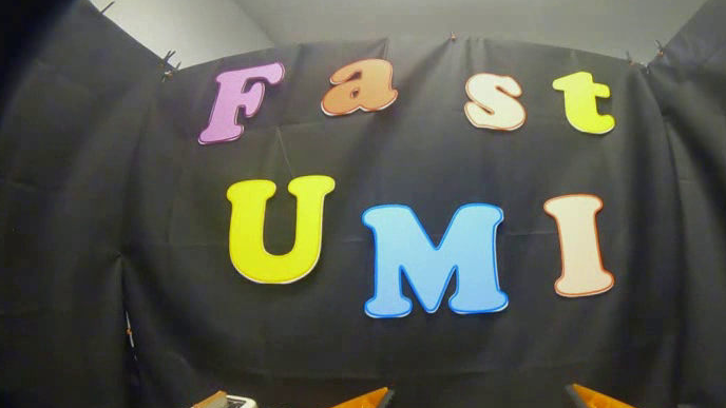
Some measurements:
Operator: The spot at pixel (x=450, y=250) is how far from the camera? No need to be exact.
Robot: 783 mm
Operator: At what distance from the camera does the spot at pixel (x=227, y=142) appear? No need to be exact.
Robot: 966 mm
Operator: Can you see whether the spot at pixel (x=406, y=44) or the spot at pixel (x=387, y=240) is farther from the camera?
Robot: the spot at pixel (x=406, y=44)
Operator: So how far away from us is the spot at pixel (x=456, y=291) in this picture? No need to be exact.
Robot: 755 mm
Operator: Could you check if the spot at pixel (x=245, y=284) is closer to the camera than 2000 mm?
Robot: yes
